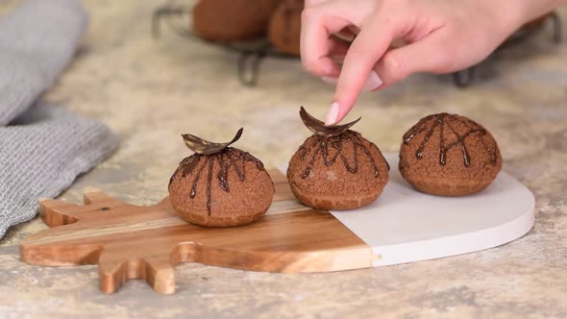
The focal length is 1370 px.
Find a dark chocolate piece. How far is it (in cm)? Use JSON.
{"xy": [322, 126], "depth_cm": 93.8}
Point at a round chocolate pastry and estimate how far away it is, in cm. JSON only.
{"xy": [220, 184], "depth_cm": 90.0}
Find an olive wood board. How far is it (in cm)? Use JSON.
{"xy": [278, 232], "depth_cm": 90.9}
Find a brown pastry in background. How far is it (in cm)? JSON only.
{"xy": [449, 156], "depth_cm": 94.8}
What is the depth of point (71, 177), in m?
1.05
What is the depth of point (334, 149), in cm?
93.2
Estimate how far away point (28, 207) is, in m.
0.98
